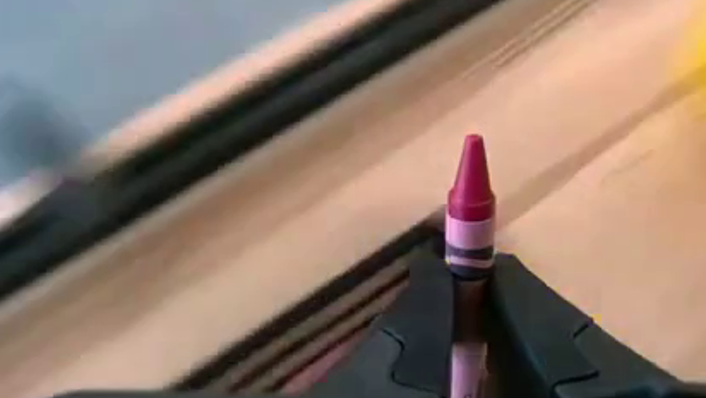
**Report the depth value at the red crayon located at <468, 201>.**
Approximately 9.3 cm.

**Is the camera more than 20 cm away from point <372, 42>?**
Yes.

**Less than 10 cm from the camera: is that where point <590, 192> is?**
No.

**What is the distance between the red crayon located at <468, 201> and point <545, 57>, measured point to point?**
Approximately 20.6 cm.

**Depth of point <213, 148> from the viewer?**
Approximately 25.0 cm.

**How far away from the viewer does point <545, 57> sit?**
Approximately 27.0 cm.

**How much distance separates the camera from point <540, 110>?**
Approximately 26.0 cm.

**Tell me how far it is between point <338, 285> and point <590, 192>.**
Approximately 12.2 cm.

